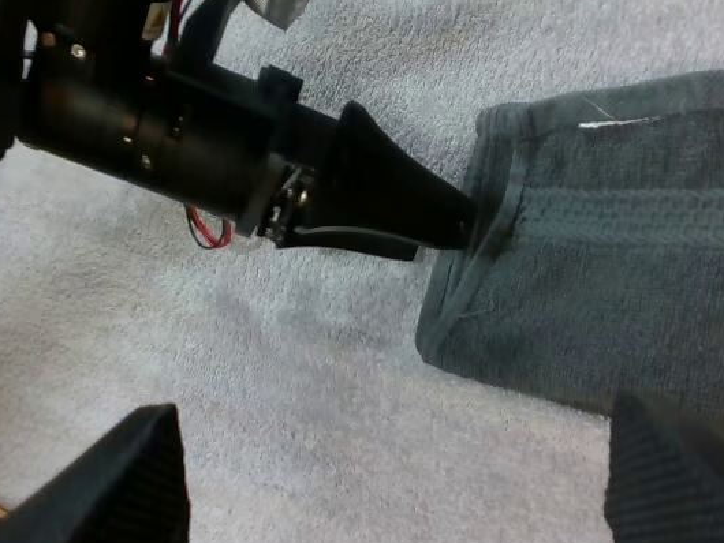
Pixel column 302, row 328 and pixel column 506, row 355: which is further from the camera? Use a full sentence.
Answer: When pixel column 302, row 328 and pixel column 506, row 355 are compared by camera distance, the farther is pixel column 302, row 328.
For this image, is the camera closer to pixel column 593, row 251 or not, when compared with pixel column 43, row 393? Answer yes or no.
Answer: yes
Looking at this photo, what's the depth of pixel column 64, row 45 (cm)? Use a full sentence.
Answer: The distance between the camera and pixel column 64, row 45 comes out to 27.8 centimeters.
how far pixel column 506, row 355 from pixel column 43, row 393
I need it in cm. Use a full sentence.
Answer: From pixel column 506, row 355 to pixel column 43, row 393 it is 32.3 centimeters.
Depth reading at pixel column 302, row 450 (cm)? Use a full sentence.
Answer: As far as I can tell, pixel column 302, row 450 is 43.4 centimeters from the camera.
Is pixel column 436, row 382 less than 60 centimeters away from where the picture was taken? Answer yes or no.
Answer: yes
Please determine how far apart pixel column 436, row 382 and pixel column 593, row 251 are. I need it in cm. Use a full sentence.
Answer: The segment joining pixel column 436, row 382 and pixel column 593, row 251 has a length of 9.7 centimeters.
